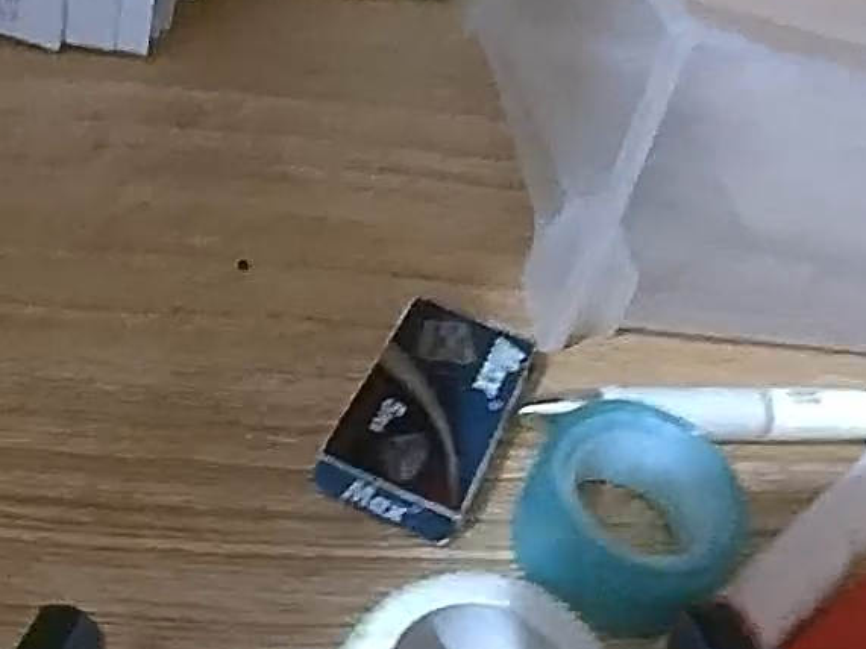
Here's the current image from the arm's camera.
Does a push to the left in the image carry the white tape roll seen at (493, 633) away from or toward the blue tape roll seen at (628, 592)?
away from
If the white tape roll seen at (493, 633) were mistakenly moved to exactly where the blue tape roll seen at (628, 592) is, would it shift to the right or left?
right
